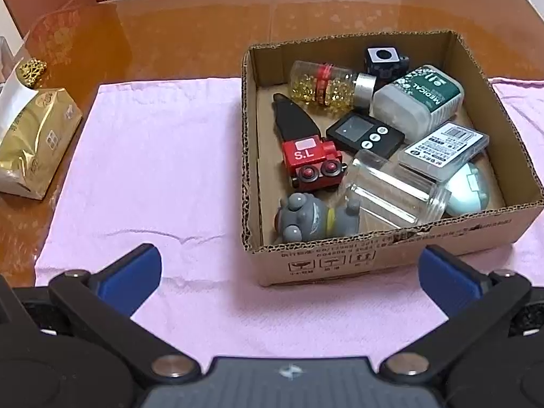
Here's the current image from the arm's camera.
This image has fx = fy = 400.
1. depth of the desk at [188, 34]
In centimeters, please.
Its depth is about 57 centimeters.
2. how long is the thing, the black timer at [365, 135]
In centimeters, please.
Roughly 7 centimeters at its longest.
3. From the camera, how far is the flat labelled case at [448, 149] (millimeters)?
I'd estimate 360 millimeters.
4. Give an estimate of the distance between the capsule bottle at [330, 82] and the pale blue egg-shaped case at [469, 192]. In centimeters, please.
That's roughly 18 centimeters.
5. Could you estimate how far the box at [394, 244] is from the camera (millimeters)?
Looks like 289 millimeters.
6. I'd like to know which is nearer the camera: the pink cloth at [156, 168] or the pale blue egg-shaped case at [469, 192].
Going with the pale blue egg-shaped case.
